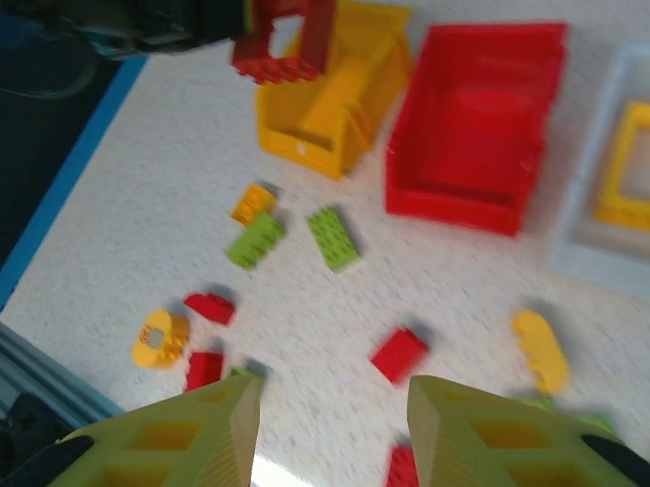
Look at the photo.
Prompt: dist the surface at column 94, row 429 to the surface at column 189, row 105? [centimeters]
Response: approximately 60.1 centimeters

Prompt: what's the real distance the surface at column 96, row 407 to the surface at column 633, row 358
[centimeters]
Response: approximately 53.6 centimeters

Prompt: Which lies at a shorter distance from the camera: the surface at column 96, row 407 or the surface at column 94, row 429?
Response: the surface at column 94, row 429

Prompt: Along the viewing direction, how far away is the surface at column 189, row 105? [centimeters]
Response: approximately 58.9 centimeters

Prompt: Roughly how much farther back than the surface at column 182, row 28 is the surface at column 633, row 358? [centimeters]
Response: approximately 9.7 centimeters

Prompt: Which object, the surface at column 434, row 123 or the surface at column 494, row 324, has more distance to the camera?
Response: the surface at column 434, row 123

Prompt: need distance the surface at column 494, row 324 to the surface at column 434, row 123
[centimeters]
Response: approximately 21.4 centimeters

